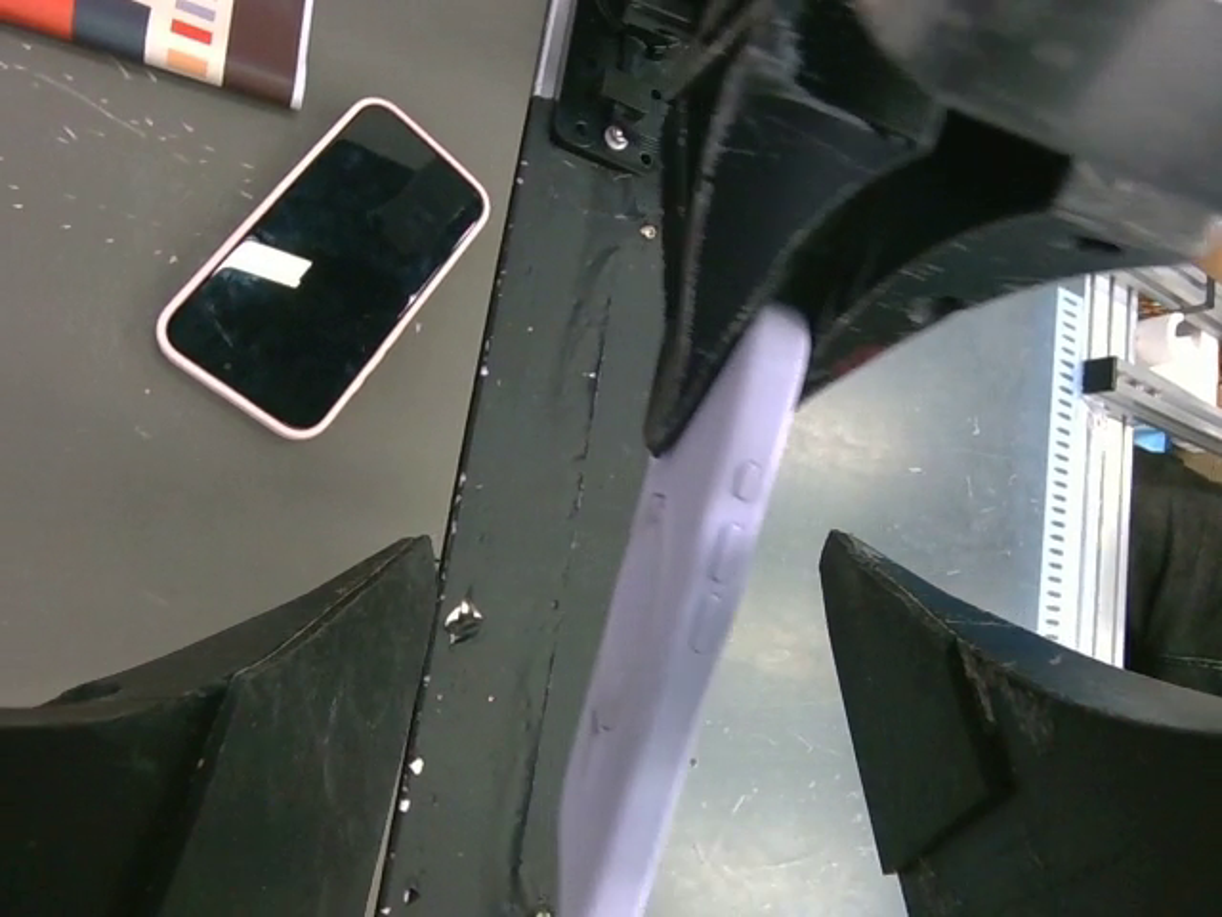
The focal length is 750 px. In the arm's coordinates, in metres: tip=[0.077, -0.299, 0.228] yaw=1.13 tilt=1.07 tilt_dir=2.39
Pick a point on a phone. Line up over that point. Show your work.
Phone: at (302, 300)
Spot straight below the gripper: (399, 553)
Offset right in the image ≈ -0.046 m
Offset up in the image ≈ 0.107 m
Image right, in the arm's axes = (cos(yaw), sin(yaw)) = (cos(1.13), sin(1.13)) = (0.427, 0.904)
Image up, in the arm's axes = (-sin(yaw), cos(yaw)) = (-0.904, 0.427)
Move = offset right × image right + offset up × image up = -0.046 × (0.427, 0.904) + 0.107 × (-0.904, 0.427) = (-0.116, 0.004) m
New position = tip + move = (0.077, -0.299) + (-0.116, 0.004) = (-0.039, -0.295) m
Distance to move = √((-0.116)² + 0.004²) = 0.116 m
Lined up to begin with (within 0.02 m)? 0.116 ≥ 0.02, so no
